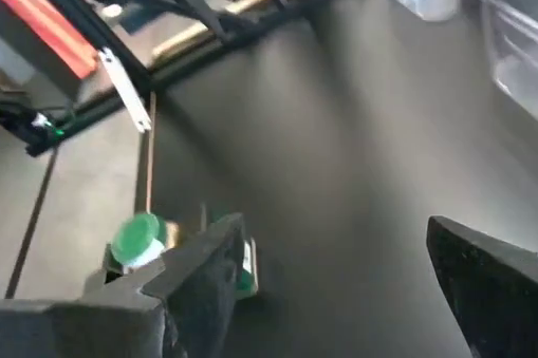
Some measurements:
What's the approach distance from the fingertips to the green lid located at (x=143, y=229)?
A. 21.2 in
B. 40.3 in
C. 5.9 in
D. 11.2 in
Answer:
C. 5.9 in
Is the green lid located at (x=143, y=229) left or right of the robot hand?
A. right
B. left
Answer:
B. left
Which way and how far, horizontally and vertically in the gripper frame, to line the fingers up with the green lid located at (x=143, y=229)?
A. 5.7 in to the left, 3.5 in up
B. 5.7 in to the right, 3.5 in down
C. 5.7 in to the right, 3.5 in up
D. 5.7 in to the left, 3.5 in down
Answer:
D. 5.7 in to the left, 3.5 in down
